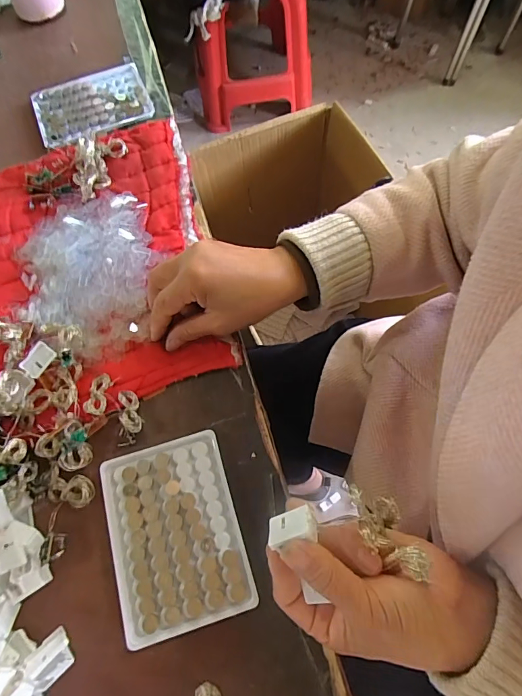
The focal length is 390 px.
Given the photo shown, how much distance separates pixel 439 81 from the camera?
143.6 centimetres

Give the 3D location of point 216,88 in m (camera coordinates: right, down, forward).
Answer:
(-0.145, -0.839, 1.270)

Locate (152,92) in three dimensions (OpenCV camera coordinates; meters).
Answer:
(-0.131, -0.310, 0.476)

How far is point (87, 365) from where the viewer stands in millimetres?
350

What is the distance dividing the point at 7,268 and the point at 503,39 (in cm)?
191.3

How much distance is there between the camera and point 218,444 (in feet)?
1.065

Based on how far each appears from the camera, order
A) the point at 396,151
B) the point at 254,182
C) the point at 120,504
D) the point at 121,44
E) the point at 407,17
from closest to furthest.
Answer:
1. the point at 120,504
2. the point at 121,44
3. the point at 254,182
4. the point at 396,151
5. the point at 407,17

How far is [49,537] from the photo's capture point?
0.298 metres

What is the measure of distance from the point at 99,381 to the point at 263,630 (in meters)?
0.230

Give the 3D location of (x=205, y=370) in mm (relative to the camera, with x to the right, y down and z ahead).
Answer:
(-49, 20, 347)

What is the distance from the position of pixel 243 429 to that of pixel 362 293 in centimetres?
15.9

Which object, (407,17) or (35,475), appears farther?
(407,17)

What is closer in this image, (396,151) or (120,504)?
(120,504)

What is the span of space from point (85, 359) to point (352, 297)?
0.800ft

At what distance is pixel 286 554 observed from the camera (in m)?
0.214

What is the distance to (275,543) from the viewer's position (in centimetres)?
22.4

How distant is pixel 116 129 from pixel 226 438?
375 millimetres

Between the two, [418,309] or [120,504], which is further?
[418,309]

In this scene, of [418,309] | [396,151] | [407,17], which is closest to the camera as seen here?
[418,309]

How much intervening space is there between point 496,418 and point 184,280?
0.221 metres

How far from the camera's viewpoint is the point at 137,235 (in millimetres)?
387

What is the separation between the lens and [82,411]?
33.1cm

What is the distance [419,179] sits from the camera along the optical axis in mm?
345
